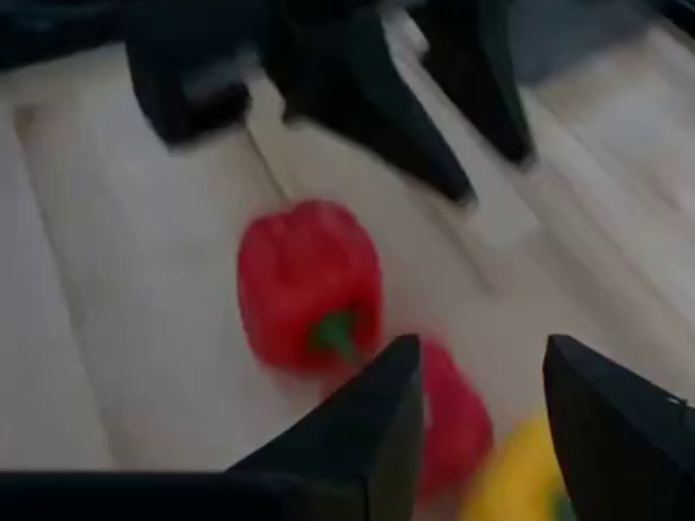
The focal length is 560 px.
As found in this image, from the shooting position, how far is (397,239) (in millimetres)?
346

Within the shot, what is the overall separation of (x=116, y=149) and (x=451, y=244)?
0.748 ft

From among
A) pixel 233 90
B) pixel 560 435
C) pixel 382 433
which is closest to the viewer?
pixel 382 433

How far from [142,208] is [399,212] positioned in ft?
0.512

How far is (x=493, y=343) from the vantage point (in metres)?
0.303

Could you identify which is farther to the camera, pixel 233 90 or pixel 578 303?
pixel 578 303

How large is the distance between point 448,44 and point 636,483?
19.9 centimetres

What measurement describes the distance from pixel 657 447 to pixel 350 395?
0.040 m

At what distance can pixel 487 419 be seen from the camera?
21.8 cm

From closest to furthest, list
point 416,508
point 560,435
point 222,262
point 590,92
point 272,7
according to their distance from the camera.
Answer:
point 560,435
point 272,7
point 416,508
point 222,262
point 590,92

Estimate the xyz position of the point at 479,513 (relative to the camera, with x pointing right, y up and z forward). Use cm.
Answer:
(4.7, -9.1, 19.8)

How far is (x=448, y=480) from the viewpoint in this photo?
21.0 cm

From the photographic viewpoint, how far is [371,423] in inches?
2.79

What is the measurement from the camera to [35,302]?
0.333 meters

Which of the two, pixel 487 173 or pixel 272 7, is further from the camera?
pixel 487 173

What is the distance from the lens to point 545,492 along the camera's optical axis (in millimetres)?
191

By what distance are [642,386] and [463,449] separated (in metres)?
0.141

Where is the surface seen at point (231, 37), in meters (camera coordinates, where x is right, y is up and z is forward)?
(-0.032, 0.063, 0.167)

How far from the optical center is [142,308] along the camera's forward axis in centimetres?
32.7

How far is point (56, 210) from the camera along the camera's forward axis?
0.369 m

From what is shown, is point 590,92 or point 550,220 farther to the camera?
point 590,92

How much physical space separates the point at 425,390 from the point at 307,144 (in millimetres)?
223

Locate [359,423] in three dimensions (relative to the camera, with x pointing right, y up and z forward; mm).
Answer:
(2, -20, 71)
